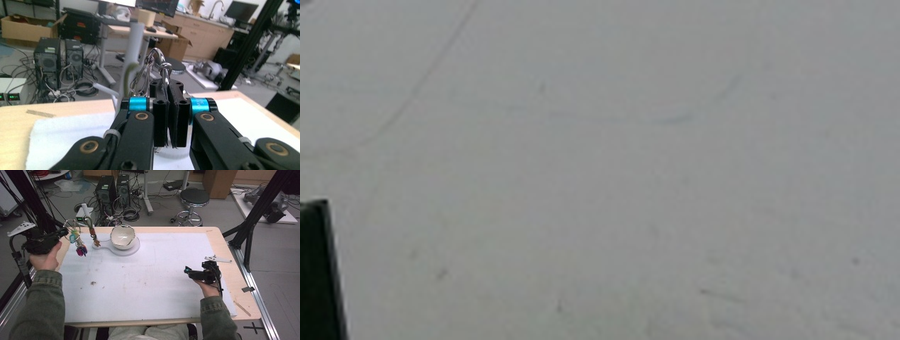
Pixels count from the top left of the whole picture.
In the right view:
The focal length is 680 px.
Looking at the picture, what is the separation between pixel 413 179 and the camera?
0.250 metres

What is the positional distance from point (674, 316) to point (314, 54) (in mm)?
218

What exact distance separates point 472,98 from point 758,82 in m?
0.112

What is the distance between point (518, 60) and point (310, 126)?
91 mm

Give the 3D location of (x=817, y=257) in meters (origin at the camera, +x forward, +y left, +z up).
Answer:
(0.200, -0.064, -0.026)

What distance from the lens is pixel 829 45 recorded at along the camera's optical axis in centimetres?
25.8

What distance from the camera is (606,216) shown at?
0.223m

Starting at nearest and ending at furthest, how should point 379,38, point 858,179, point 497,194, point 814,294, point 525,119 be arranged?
point 814,294 < point 858,179 < point 497,194 < point 525,119 < point 379,38

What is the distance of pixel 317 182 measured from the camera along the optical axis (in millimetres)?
257

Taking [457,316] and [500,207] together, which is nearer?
[457,316]

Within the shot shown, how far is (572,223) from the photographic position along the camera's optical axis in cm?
22.3

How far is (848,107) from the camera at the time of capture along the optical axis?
23.6cm

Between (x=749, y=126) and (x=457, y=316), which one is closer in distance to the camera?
(x=457, y=316)

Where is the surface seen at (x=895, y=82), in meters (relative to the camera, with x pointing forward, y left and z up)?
(0.240, -0.103, 0.030)

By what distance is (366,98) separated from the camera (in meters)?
0.286

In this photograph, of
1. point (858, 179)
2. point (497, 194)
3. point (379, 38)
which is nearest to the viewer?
point (858, 179)

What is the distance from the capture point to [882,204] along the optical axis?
20.8 centimetres

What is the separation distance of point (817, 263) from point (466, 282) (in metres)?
0.108

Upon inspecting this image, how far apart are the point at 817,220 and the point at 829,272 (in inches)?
0.75

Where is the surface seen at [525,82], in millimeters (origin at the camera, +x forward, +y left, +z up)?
(274, 30, 35)

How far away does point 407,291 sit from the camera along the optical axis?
216mm

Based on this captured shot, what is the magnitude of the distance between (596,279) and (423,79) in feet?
0.430

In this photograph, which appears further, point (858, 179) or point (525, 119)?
point (525, 119)
